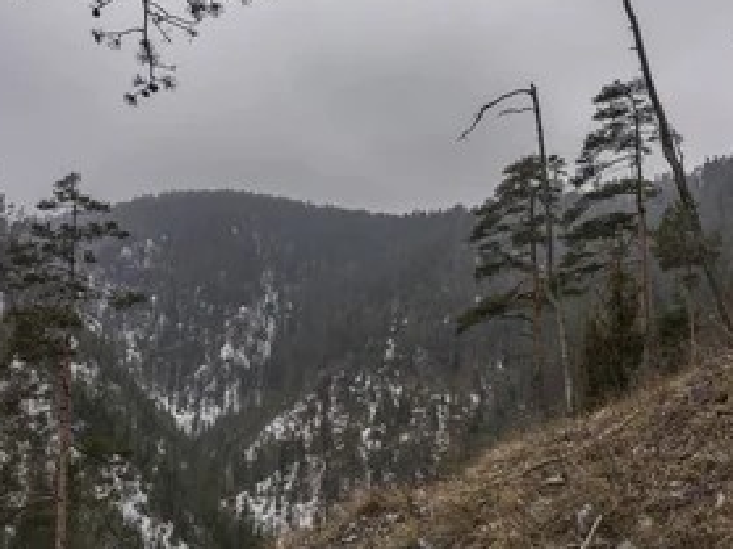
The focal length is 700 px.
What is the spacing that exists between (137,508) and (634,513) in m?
77.5

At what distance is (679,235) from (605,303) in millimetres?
2909

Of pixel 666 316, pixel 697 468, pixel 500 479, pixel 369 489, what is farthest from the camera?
pixel 666 316

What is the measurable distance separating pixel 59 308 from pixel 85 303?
154 centimetres

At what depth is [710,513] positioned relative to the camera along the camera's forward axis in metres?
3.30

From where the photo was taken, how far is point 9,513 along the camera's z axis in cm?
1420

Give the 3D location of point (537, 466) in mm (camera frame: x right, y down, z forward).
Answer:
(1271, 1435, 5247)

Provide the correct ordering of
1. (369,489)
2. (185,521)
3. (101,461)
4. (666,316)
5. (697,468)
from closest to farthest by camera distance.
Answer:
1. (697,468)
2. (369,489)
3. (101,461)
4. (666,316)
5. (185,521)

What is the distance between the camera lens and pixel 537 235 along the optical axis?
17.8 metres

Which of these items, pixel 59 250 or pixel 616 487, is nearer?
pixel 616 487

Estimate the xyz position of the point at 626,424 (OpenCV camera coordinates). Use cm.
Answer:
(203, 118, 552)

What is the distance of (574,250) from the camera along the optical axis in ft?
65.9

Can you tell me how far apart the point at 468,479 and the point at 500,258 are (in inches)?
522

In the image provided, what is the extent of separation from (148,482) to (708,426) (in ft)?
260

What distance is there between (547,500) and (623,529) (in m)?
0.71

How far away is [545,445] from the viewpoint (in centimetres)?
623

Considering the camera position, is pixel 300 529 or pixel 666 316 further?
pixel 666 316

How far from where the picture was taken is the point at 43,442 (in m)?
16.7

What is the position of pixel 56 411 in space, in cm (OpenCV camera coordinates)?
(-717, 317, 1607)

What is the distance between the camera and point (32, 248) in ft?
49.8

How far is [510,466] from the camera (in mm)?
5729

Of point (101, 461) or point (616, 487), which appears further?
point (101, 461)

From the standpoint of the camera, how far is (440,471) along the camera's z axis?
7.75 meters
